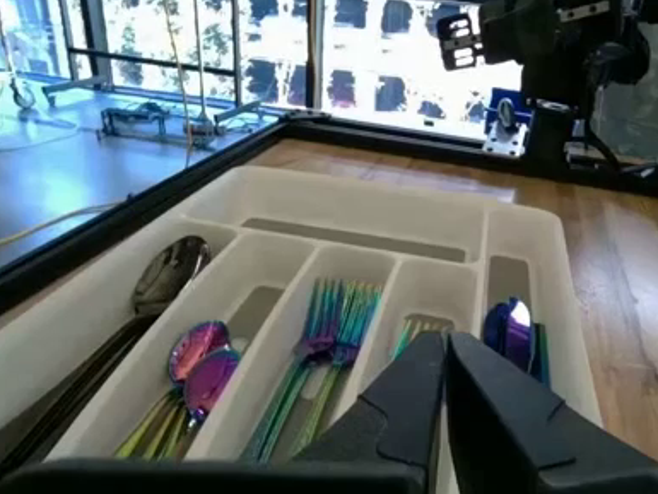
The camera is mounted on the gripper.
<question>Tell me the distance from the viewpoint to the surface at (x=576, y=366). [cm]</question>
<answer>Around 28.6 cm.</answer>
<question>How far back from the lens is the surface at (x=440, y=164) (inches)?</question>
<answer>Approximately 30.0 in.</answer>
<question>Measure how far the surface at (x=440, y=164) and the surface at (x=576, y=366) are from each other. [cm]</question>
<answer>Around 50.8 cm.</answer>
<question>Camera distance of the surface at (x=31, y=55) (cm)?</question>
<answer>Around 403.9 cm.</answer>
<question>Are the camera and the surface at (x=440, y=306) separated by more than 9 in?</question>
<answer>Yep</answer>
